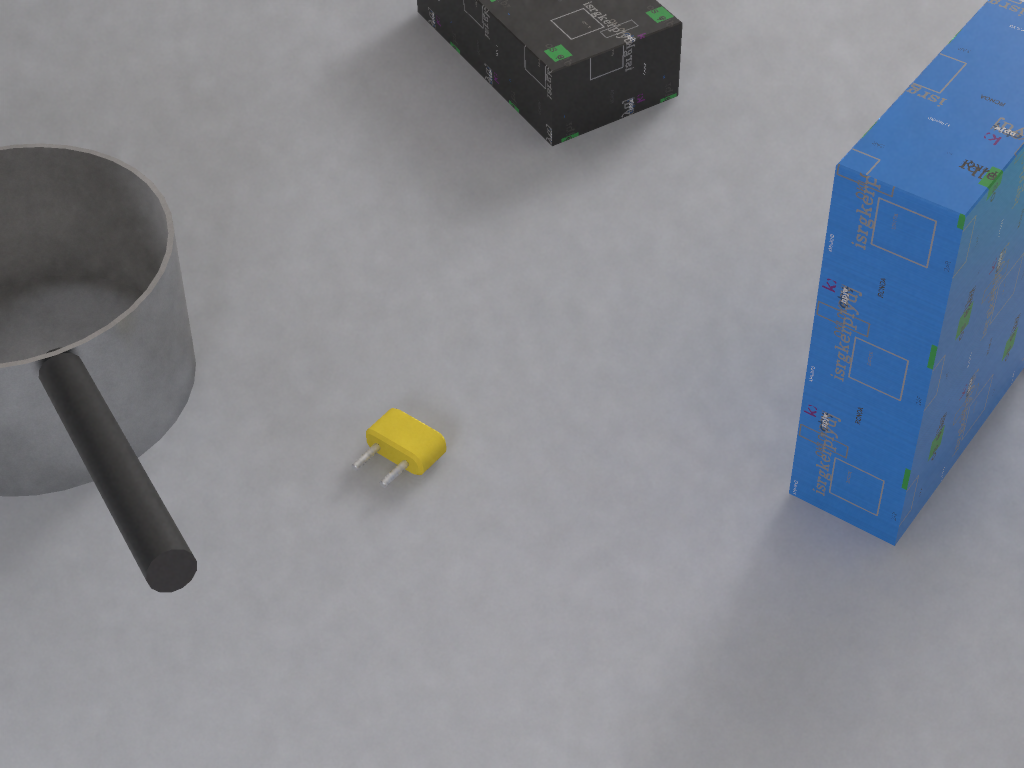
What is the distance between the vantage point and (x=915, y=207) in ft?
2.460

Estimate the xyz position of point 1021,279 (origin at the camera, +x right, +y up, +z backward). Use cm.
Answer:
(24.6, 5.1, -87.5)

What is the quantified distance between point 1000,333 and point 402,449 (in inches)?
11.92

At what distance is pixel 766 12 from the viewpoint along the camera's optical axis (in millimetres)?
1206

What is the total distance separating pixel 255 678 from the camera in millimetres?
844

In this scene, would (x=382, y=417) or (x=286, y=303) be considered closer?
(x=382, y=417)

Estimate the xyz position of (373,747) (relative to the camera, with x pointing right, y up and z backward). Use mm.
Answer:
(-63, -164, -817)

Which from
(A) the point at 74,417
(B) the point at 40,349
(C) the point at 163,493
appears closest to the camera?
(A) the point at 74,417

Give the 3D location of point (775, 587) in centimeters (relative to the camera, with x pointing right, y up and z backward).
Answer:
(12.7, -9.8, -87.6)

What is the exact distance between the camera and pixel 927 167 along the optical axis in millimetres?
759

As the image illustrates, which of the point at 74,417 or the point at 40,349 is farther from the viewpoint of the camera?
the point at 40,349

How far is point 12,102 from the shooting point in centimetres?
115.2

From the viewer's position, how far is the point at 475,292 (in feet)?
3.356

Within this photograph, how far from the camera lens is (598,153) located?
3.631 feet

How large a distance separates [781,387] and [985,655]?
0.191 metres

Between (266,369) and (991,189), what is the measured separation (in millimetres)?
412

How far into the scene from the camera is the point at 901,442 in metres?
0.842

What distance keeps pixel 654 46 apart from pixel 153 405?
38.8cm

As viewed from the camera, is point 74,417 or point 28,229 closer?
point 74,417

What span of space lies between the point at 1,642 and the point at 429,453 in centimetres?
22.7

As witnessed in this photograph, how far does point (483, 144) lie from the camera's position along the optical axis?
1.115m

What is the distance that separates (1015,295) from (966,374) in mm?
50

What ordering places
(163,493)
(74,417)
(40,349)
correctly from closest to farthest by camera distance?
1. (74,417)
2. (163,493)
3. (40,349)
